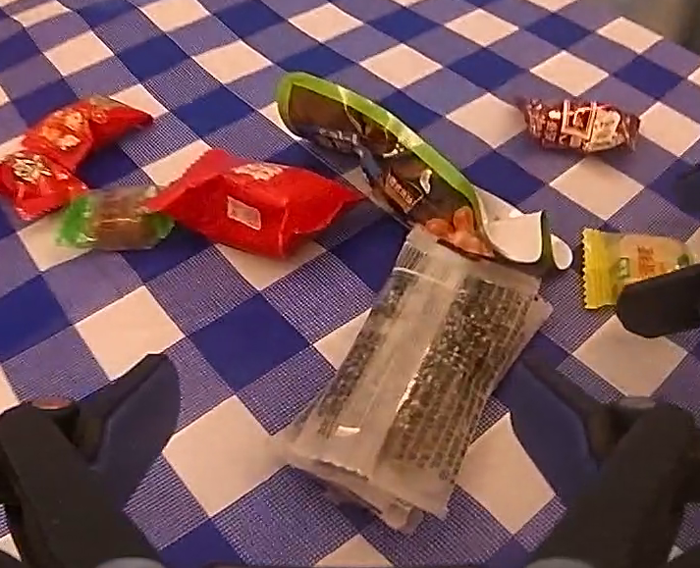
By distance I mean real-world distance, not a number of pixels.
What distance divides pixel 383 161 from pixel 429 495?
0.380ft

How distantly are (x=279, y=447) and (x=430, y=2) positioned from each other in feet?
0.843

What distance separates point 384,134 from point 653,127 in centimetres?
12.8

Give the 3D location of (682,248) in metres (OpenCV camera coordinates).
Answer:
(0.111, -0.009, 0.227)

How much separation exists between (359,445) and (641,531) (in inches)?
4.32

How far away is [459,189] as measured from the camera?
0.225m

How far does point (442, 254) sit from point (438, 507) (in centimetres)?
7.8

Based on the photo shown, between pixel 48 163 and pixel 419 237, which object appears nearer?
pixel 419 237

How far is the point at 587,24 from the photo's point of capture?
1.128ft

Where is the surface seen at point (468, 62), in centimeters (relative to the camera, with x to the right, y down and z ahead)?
(5.4, -10.0, 31.9)

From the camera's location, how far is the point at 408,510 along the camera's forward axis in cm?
17.5

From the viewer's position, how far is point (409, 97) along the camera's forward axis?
0.301 m

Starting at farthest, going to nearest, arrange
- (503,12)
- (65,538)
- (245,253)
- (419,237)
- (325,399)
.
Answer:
(503,12), (245,253), (419,237), (325,399), (65,538)

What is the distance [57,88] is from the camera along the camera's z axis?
0.307 m

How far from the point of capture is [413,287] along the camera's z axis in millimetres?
205

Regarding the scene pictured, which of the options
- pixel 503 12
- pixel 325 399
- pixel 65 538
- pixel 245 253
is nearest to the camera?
pixel 65 538

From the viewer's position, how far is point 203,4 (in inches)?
13.86

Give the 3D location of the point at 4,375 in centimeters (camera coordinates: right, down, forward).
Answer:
(-10.7, 3.1, 20.9)

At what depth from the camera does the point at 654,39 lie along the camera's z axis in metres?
0.334

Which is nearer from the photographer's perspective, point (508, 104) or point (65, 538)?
point (65, 538)

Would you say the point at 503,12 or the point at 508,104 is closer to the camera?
the point at 508,104

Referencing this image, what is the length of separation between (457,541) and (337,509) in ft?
0.105

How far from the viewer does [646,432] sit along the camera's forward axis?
3.52 inches
